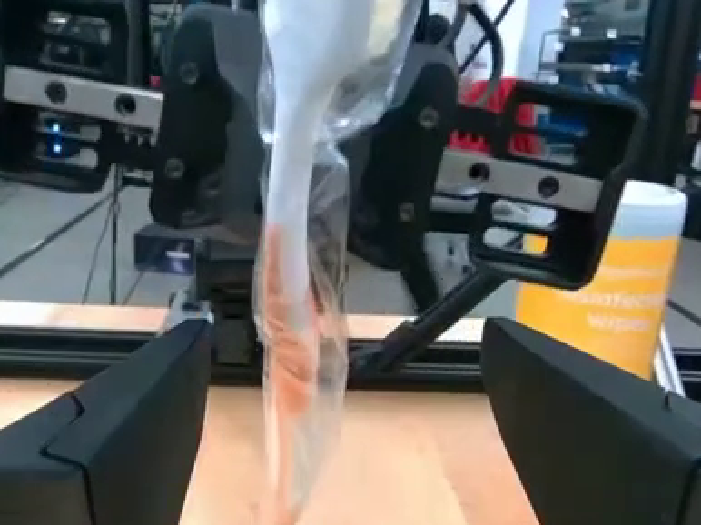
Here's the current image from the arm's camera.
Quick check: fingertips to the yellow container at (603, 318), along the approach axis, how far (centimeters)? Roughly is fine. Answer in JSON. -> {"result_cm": 28}
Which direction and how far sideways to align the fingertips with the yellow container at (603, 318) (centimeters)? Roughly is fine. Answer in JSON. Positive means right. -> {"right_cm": 22}
